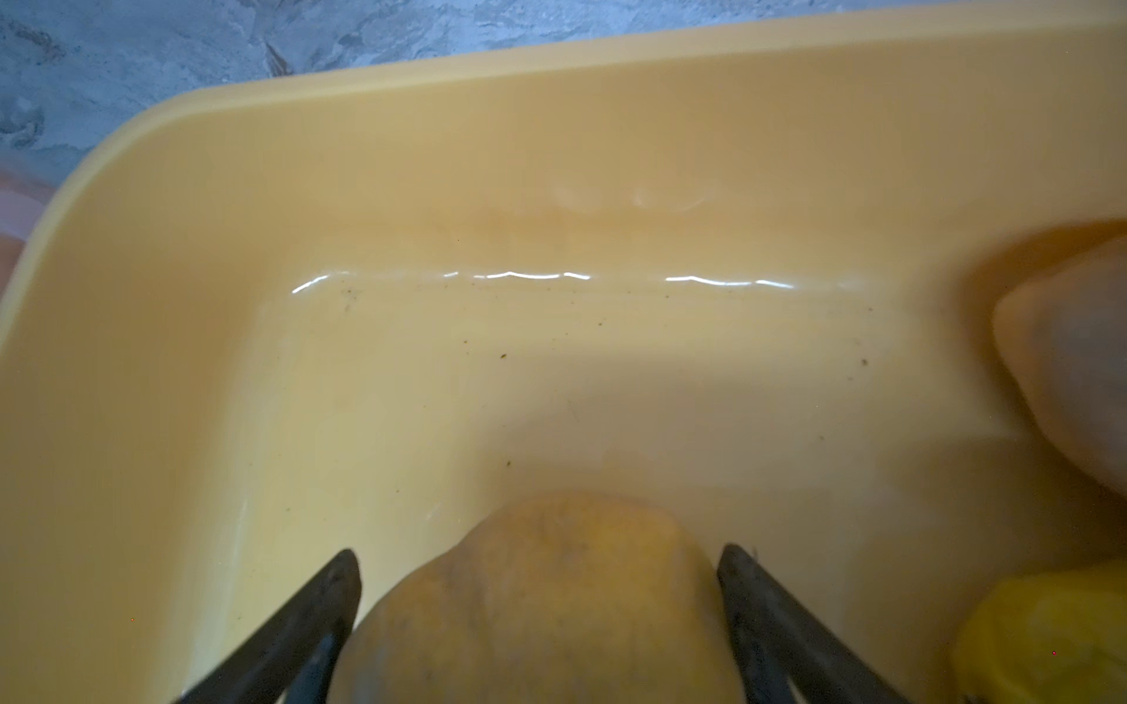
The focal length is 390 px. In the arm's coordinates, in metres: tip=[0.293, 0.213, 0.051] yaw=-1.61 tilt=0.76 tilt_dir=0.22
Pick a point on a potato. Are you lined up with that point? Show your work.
Potato: at (537, 610)
Where the gripper would land if it went straight down: (543, 571)
Offset right in the picture: about 0.004 m
Offset up in the picture: about -0.001 m
Picture right, in the arm's axes = (cos(yaw), sin(yaw)) = (cos(-1.61), sin(-1.61)) = (-0.039, -0.999)
Picture up, in the arm's axes = (-sin(yaw), cos(yaw)) = (0.999, -0.039)
Move = offset right * picture right + offset up * picture up = 0.004 * (-0.039, -0.999) + (-0.001) * (0.999, -0.039) = (-0.001, -0.004) m
Goal = tip + move = (0.293, 0.213) + (-0.001, -0.004) = (0.292, 0.209) m
Distance to move = sqrt((-0.001)^2 + (-0.004)^2) = 0.004 m
Lined up (within 0.02 m)? 0.004 < 0.02, so yes
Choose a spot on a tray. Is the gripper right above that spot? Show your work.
Tray: at (425, 183)
Where the gripper would land if it went straight down: (543, 571)
Offset right in the picture: about -0.038 m
Offset up in the picture: about 0.104 m
Picture right, in the arm's axes = (cos(yaw), sin(yaw)) = (cos(-1.61), sin(-1.61)) = (-0.039, -0.999)
Picture up, in the arm's axes = (-sin(yaw), cos(yaw)) = (0.999, -0.039)
Move = offset right * picture right + offset up * picture up = -0.038 * (-0.039, -0.999) + 0.104 * (0.999, -0.039) = (0.105, 0.034) m
Goal = tip + move = (0.293, 0.213) + (0.105, 0.034) = (0.398, 0.247) m
Distance to move = sqrt(0.105^2 + 0.034^2) = 0.110 m
Lined up (within 0.02 m)? 0.110 >= 0.02, so no
